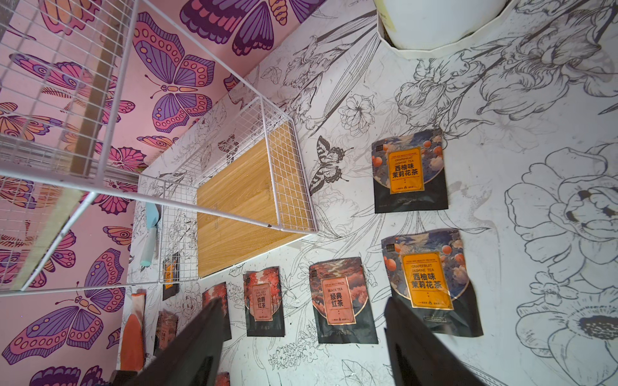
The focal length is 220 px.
Lining my fingers up with the orange-labelled tea bag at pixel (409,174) takes a sideways move of 122 mm to the right.
From the viewpoint of this photo, the orange-labelled tea bag is 252 mm away.
